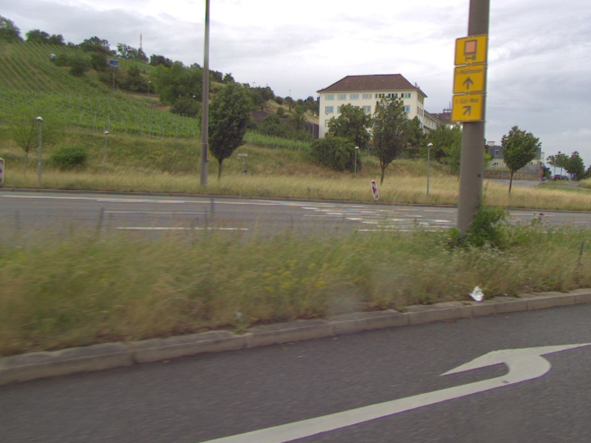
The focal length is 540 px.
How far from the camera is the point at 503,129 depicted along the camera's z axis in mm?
47773

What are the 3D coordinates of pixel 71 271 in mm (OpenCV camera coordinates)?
(-2461, 529, 6042)

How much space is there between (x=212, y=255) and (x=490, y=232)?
4.75 meters

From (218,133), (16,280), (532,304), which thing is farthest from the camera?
(218,133)

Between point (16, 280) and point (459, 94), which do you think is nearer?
point (16, 280)

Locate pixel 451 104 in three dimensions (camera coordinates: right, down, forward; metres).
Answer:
(2.64, -1.89, 9.09)

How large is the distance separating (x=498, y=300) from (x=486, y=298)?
165 millimetres

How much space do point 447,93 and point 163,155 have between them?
5021 cm

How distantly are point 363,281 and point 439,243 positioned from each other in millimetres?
2520

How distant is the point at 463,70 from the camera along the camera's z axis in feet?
29.2

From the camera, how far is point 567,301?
7.46 meters

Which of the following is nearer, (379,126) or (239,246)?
(239,246)

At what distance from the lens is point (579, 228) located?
465 inches

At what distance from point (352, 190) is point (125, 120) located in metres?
56.0

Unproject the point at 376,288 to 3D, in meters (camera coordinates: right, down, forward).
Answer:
(0.93, 0.73, 6.27)

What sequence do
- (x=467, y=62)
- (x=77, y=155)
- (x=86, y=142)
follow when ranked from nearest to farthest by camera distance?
(x=467, y=62)
(x=77, y=155)
(x=86, y=142)

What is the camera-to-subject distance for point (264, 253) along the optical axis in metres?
7.49

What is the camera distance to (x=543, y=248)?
836 cm

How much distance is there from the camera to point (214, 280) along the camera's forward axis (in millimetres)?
6196

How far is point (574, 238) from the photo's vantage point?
10.0 m

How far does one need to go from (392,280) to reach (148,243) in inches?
121

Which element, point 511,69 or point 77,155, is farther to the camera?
point 77,155

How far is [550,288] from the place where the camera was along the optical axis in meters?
7.58
